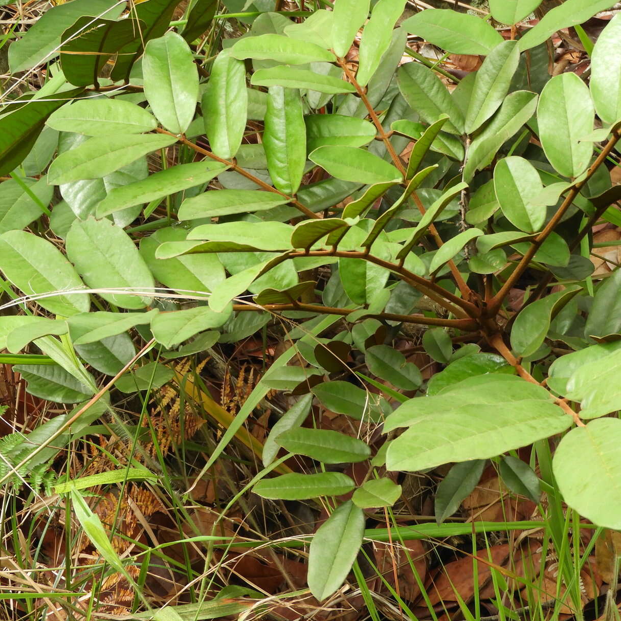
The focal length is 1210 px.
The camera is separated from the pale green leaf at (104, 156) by 0.778 m.
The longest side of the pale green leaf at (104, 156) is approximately 0.084 m.
